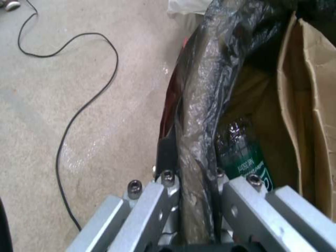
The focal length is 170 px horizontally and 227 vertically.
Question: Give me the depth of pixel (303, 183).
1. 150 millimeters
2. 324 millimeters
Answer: 1

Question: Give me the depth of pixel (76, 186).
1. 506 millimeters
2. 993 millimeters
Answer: 1

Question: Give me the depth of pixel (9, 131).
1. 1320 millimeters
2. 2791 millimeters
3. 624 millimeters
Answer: 3

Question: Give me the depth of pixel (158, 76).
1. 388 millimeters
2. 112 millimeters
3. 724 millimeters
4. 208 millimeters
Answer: 3

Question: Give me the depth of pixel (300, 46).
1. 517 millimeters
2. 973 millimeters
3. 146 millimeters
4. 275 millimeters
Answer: 3

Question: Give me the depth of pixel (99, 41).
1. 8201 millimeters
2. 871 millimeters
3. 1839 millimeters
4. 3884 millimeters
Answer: 2

